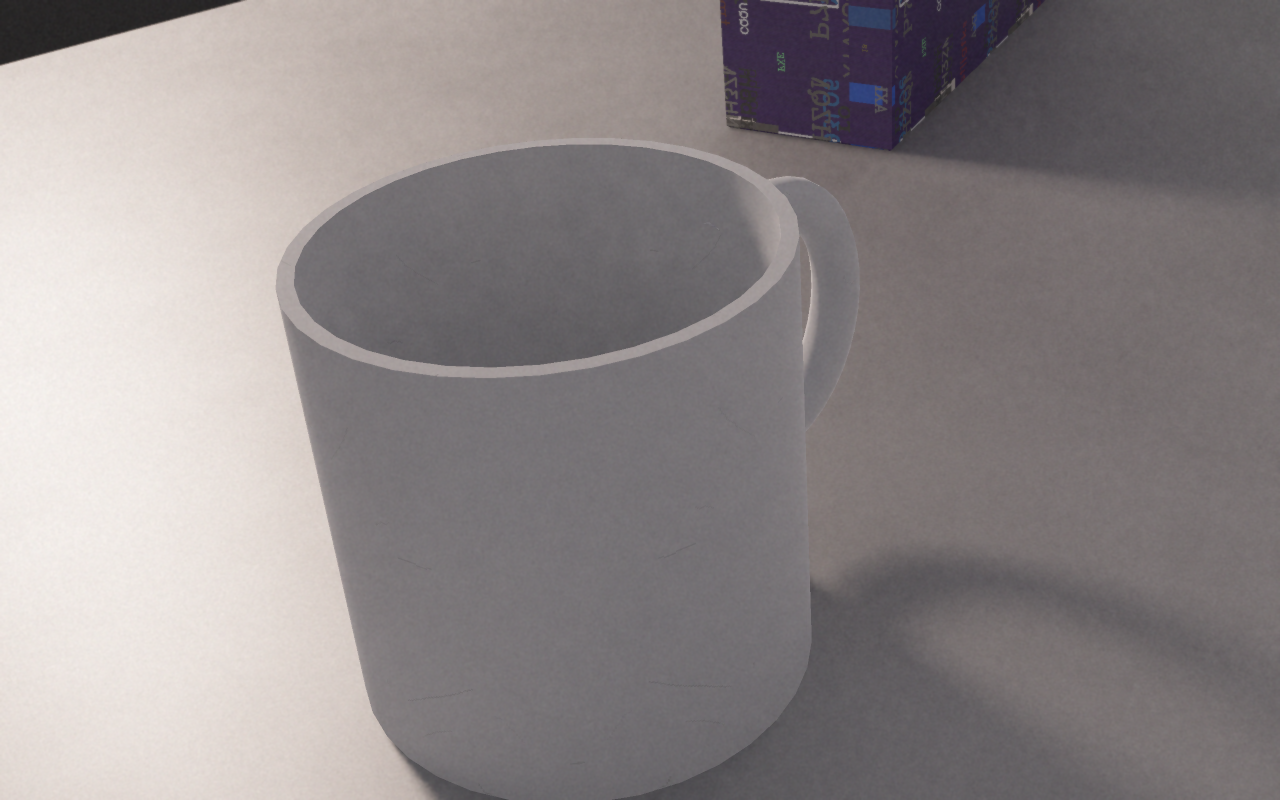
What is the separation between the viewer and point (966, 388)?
382 millimetres

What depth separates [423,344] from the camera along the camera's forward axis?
1.034 ft

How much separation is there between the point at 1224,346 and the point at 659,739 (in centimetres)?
19.2

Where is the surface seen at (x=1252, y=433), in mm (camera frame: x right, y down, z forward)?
(136, 7, 357)

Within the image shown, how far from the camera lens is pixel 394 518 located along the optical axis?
0.840 feet

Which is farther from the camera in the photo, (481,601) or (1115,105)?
(1115,105)

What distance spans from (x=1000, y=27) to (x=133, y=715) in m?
0.391

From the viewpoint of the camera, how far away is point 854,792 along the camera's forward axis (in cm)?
27.6

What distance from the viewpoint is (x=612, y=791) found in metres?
0.278

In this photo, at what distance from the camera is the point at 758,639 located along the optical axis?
0.279 m

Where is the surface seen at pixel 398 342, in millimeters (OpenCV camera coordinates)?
(-46, -11, 310)

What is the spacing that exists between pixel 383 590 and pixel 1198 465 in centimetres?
18.3

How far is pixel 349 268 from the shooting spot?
293mm

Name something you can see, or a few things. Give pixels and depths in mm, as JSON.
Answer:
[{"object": "mug", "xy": [579, 492], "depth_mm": 245}]

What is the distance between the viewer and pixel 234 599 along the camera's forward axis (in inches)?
13.22

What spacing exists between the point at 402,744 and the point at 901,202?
24.6 cm

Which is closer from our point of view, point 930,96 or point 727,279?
point 727,279

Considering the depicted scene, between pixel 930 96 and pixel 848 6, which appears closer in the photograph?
pixel 848 6
